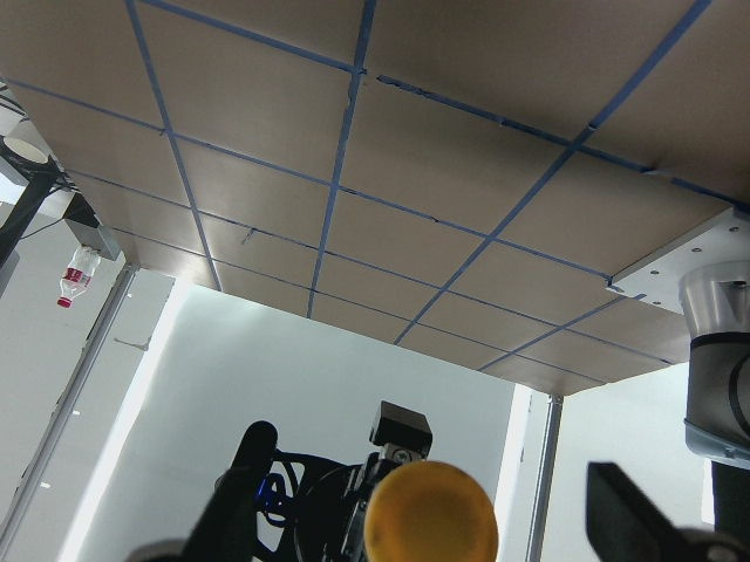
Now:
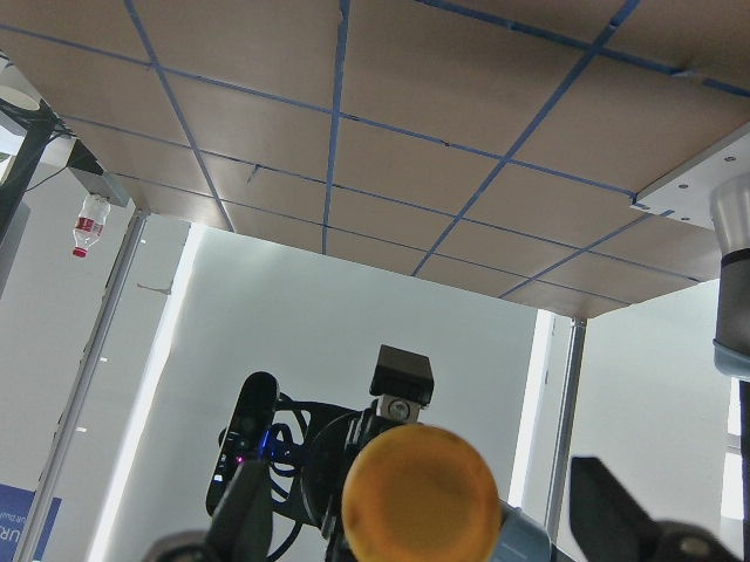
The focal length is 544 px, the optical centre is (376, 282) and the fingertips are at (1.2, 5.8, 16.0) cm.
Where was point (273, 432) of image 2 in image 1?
[269, 482]
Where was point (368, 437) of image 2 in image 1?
[379, 476]
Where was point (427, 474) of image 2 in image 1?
[439, 502]
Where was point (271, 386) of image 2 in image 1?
[272, 436]
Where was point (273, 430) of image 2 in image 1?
[269, 479]
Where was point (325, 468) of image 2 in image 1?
[317, 519]
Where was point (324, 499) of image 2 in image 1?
[317, 548]
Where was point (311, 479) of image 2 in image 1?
[302, 530]
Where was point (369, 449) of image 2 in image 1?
[389, 478]
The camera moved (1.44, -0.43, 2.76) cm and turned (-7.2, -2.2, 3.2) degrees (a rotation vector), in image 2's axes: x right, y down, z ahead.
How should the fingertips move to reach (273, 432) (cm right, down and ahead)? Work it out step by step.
In image 1: (269, 482)
Lens distortion: small
Corrected for the turn = (269, 482) rotated by (7.2, 2.2, -3.2) degrees = (303, 411)
Disparity in x = 303 − 273 = 30 px
Pixels from centre = 303 − 376 = -73 px
Depth = (focal length × move right − pixels from centre × move ahead) ÷ disparity = (544 × 1.44 − (-73) × 2.76) ÷ 30 = (783.36 − (-201.48)) ÷ 30 = 984.84 ÷ 30 = 32.8 cm
Right of the camera = (x − centre x) × depth ÷ focal length = (273 − 376) × 32.8 ÷ 544 = -6.2 cm
Down from the camera = (y − centre y) × depth ÷ focal length = (432 − 282) × 32.8 ÷ 544 = 9.0 cm
From the fingertips = (right, down, depth) − fingertips = (-6.2, 9.0, 32.8) − (1.2, 5.8, 16.0) = (-7.4, 3.2, 16.8) cm
If I closed now, would that point be between the fingertips? no
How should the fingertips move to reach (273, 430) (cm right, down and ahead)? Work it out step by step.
In image 1: (269, 479)
Lens distortion: small
Corrected for the turn = (269, 479) rotated by (7.2, 2.2, -3.2) degrees = (303, 408)
Disparity in x = 303 − 273 = 30 px
Pixels from centre = 303 − 376 = -73 px
Depth = (focal length × move right − pixels from centre × move ahead) ÷ disparity = (544 × 1.44 − (-73) × 2.76) ÷ 30 = (783.36 − (-201.48)) ÷ 30 = 984.84 ÷ 30 = 32.8 cm
Right of the camera = (x − centre x) × depth ÷ focal length = (273 − 376) × 32.8 ÷ 544 = -6.2 cm
Down from the camera = (y − centre y) × depth ÷ focal length = (430 − 282) × 32.8 ÷ 544 = 8.9 cm
From the fingertips = (right, down, depth) − fingertips = (-6.2, 8.9, 32.8) − (1.2, 5.8, 16.0) = (-7.4, 3.1, 16.8) cm
If I closed now, would that point be between the fingertips? no
